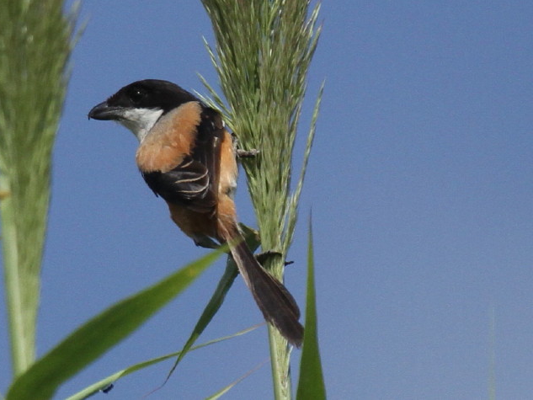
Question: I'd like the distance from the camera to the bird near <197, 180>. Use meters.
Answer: 0.878 meters.

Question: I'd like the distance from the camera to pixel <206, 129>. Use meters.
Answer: 0.907 meters.

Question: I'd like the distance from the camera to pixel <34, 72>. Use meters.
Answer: 0.440 meters.

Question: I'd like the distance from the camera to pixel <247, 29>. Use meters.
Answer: 0.597 meters.

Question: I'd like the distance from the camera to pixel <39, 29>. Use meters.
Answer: 0.440 meters.

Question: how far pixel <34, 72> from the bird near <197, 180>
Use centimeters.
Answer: 44.3 centimeters.

